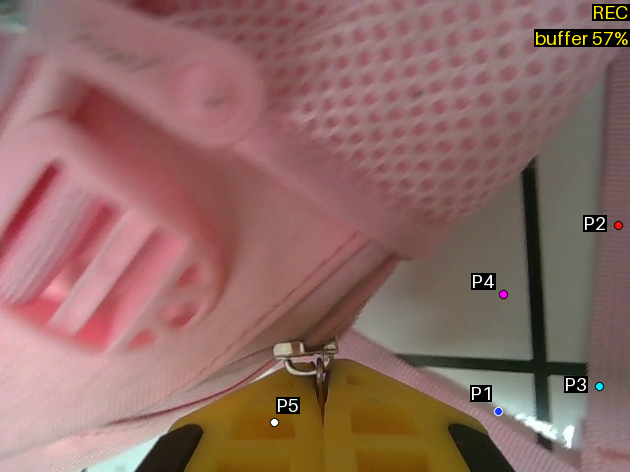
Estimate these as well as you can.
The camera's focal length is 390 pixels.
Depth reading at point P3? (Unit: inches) 4.0 inches.
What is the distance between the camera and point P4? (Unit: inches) 4.4 inches.
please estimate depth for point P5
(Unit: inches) 2.8 inches.
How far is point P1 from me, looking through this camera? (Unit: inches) 4.4 inches.
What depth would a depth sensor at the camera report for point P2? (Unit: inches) 3.9 inches.
